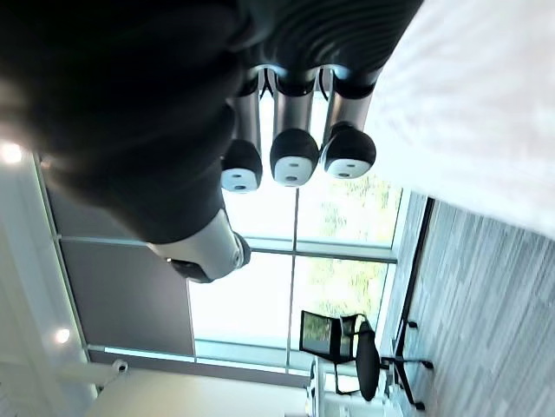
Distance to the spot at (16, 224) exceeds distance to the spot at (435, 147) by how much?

The spot at (16, 224) is farther by 1539 mm.

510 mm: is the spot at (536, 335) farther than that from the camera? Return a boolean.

true

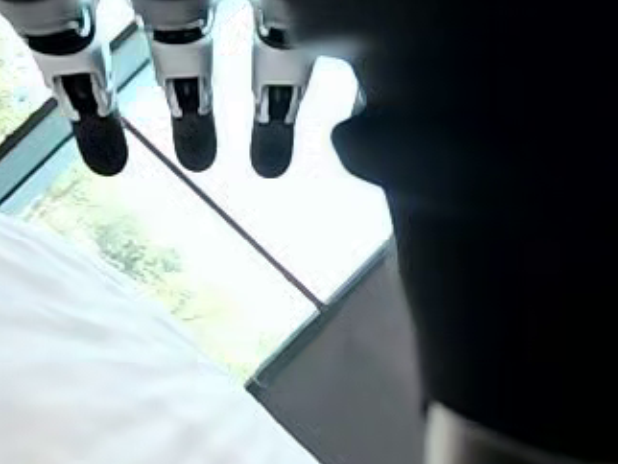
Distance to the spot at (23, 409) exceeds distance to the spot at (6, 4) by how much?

The spot at (23, 409) is farther by 237 mm.

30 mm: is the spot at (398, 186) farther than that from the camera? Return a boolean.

true

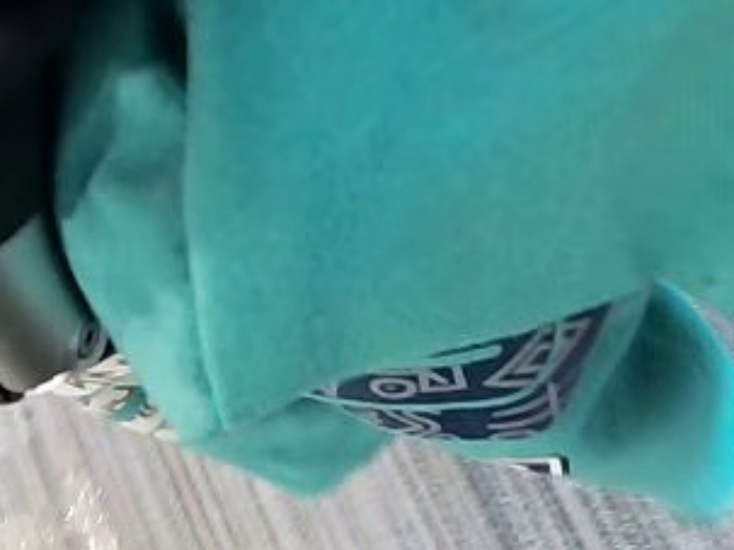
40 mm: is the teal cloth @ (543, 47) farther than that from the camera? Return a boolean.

true

